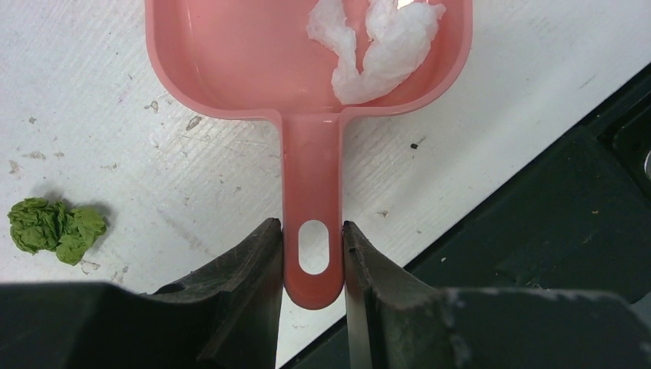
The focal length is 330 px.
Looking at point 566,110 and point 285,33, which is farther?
point 566,110

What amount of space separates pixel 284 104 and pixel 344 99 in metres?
0.03

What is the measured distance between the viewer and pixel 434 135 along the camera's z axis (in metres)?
0.19

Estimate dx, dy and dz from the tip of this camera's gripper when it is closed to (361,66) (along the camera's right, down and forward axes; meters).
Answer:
(0.023, -0.074, 0.006)

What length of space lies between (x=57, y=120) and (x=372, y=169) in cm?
18.4

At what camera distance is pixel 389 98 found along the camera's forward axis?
15.6cm

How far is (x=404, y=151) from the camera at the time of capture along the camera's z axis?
196mm

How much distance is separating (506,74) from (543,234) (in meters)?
0.11

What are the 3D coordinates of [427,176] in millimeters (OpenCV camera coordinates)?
(63, -7, 200)

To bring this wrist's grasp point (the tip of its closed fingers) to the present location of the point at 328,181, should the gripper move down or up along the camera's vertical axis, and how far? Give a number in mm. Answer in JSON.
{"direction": "up", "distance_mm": 20}

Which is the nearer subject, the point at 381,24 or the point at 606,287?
the point at 381,24

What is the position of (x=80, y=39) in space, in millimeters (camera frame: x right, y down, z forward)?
(-131, -80, 176)

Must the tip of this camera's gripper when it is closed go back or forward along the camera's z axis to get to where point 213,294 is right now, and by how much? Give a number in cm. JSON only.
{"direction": "back", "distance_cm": 8.3}

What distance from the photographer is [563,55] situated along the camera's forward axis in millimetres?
181

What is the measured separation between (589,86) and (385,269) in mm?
183

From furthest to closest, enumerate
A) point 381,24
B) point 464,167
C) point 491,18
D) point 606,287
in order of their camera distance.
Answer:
point 606,287 > point 464,167 > point 491,18 > point 381,24

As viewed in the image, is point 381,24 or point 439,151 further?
point 439,151

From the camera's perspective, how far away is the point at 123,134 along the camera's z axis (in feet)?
0.63

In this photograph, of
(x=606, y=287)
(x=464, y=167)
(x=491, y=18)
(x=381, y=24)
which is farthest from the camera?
(x=606, y=287)

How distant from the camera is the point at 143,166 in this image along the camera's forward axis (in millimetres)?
197

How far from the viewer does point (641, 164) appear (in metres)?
0.19

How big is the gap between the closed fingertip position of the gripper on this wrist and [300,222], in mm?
14

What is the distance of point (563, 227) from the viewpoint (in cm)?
21.1

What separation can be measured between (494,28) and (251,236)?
167 mm

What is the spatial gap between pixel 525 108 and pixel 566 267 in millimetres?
113

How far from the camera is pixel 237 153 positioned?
0.641ft

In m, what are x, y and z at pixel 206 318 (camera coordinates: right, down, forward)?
(-0.016, 0.018, 0.045)
